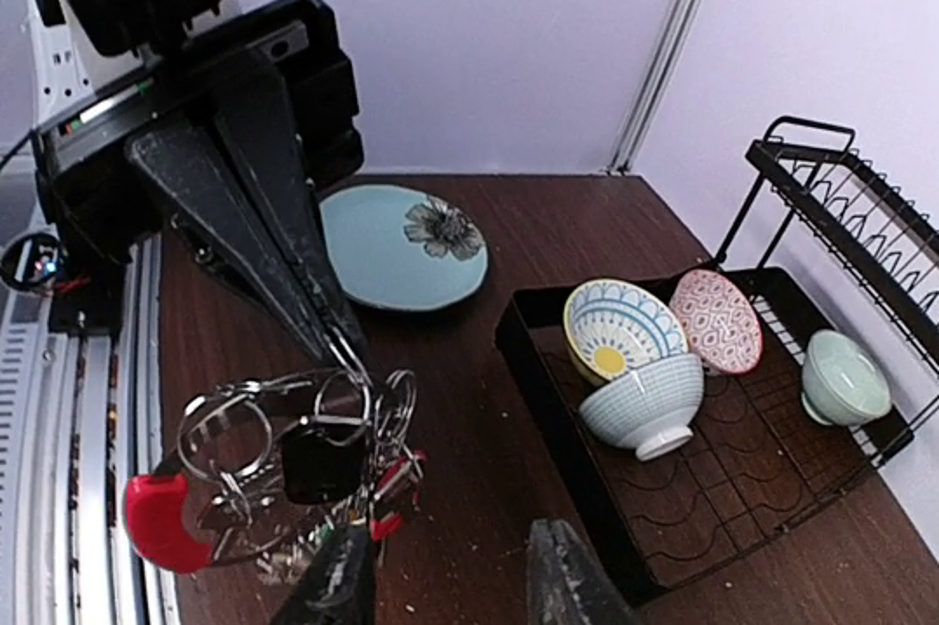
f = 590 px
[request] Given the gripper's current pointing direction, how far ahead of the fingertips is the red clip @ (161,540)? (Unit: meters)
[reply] 0.024
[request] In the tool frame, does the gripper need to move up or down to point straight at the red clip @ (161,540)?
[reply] down
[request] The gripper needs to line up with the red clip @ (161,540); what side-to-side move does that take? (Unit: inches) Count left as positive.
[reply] +3.0
